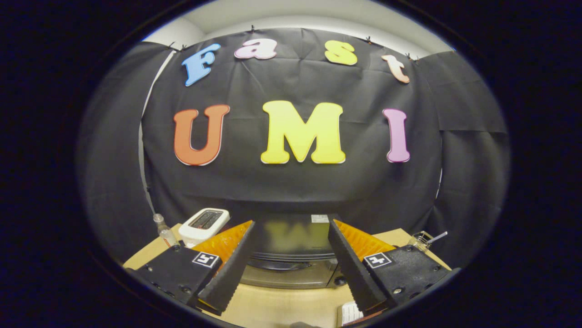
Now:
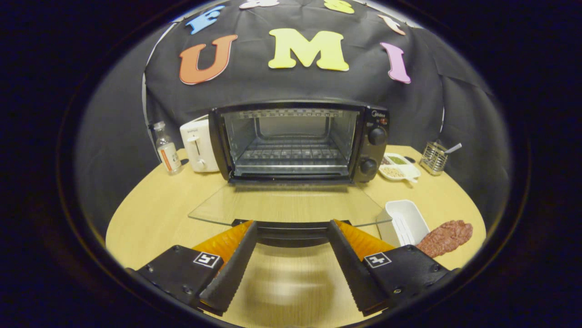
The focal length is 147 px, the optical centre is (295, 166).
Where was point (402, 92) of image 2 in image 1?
[399, 171]
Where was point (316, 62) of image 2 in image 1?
[311, 155]
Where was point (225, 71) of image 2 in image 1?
[218, 159]
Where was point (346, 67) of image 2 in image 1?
[343, 158]
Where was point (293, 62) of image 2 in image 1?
[287, 156]
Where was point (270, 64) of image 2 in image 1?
[262, 159]
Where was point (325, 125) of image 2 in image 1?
hidden
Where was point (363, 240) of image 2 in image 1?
on the gripper
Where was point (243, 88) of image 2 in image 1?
[236, 183]
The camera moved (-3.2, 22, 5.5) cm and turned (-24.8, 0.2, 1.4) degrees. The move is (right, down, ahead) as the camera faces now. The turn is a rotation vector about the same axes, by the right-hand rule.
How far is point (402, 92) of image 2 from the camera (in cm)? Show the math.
Same point in image 1: (399, 171)
Lens distortion: too large to triangulate
Depth: about 51.8 cm
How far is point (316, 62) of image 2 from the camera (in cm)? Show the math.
Same point in image 1: (311, 155)
Lens distortion: too large to triangulate
Depth: about 48.2 cm
